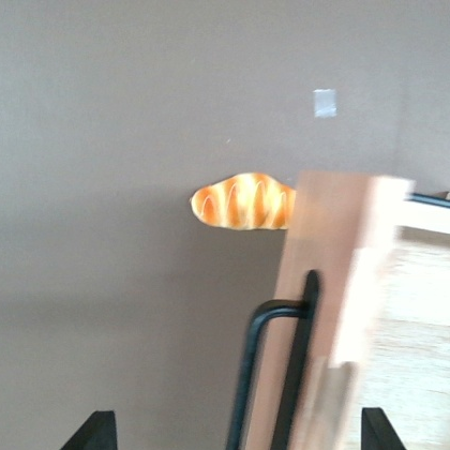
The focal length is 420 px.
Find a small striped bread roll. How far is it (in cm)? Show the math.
Position in the image: (241, 203)
Edges: (242, 174), (242, 229)
Size in pixels = 229 - 174 = 55 px
Real size ≈ 6.0 cm
Depth = focal length * real size / size in pixels = 420 * 6.0 / 55 = 45.8 cm
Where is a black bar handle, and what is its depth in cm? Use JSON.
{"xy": [241, 403], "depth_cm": 24.6}
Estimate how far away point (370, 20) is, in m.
0.457
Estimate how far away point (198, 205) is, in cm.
44.7
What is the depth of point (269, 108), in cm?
46.2
